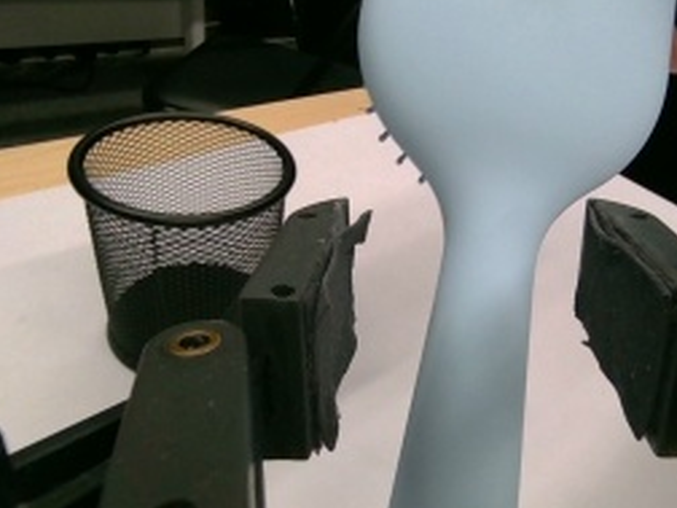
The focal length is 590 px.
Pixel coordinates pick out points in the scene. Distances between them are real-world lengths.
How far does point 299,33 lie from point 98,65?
2.233 ft

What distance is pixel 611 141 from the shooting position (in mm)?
113

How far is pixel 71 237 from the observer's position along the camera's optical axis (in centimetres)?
36.7

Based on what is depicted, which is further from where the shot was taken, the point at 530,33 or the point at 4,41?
the point at 4,41

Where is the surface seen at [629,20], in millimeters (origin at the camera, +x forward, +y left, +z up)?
(110, -59, 47)

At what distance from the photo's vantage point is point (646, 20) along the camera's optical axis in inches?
4.38

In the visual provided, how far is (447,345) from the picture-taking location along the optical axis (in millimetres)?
110

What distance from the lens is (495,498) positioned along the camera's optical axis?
4.10 inches

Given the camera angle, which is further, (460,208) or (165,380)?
(460,208)

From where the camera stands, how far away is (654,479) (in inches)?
10.36

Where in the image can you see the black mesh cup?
(184, 229)

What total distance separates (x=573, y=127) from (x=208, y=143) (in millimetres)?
218

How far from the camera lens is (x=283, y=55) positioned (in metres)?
1.232

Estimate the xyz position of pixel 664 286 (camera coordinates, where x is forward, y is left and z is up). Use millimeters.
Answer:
(76, -46, -5)

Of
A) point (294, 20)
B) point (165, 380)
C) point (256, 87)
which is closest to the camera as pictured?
point (165, 380)

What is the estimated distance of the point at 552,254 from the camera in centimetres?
40.7

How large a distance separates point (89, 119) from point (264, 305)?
189.6cm

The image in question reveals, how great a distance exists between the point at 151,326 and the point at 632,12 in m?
0.226
